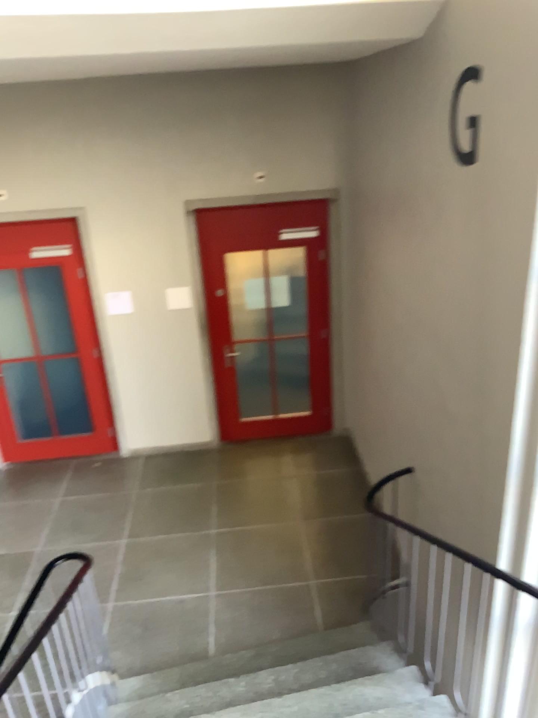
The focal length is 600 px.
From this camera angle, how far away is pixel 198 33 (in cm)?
270

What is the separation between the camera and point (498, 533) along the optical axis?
2607 mm

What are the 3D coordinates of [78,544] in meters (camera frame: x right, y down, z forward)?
(-1.52, 1.49, 4.80)

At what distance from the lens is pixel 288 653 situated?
362 cm

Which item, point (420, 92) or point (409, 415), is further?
point (409, 415)

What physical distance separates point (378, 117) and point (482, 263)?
1834 mm

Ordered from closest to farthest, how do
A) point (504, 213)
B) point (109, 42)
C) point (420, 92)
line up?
point (504, 213), point (109, 42), point (420, 92)

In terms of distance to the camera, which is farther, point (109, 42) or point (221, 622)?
point (221, 622)

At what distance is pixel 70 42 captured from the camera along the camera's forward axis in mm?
2561

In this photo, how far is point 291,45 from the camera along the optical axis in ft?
10.2

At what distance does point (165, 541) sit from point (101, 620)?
876 mm

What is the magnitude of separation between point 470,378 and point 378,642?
6.11ft

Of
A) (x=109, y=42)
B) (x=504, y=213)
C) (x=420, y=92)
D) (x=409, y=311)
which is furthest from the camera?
(x=409, y=311)

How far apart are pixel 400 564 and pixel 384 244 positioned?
2.12m

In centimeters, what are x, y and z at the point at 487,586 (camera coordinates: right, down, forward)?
(94, 99, 260)

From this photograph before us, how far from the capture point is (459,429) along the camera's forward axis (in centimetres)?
309

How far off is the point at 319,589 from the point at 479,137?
314 centimetres

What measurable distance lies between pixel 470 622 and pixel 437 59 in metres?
2.70

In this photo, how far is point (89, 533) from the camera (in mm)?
4945

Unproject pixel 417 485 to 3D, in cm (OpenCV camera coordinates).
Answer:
(96, 83, 392)

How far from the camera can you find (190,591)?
4.34m

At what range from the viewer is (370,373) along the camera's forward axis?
496cm

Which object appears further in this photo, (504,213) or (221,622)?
(221,622)
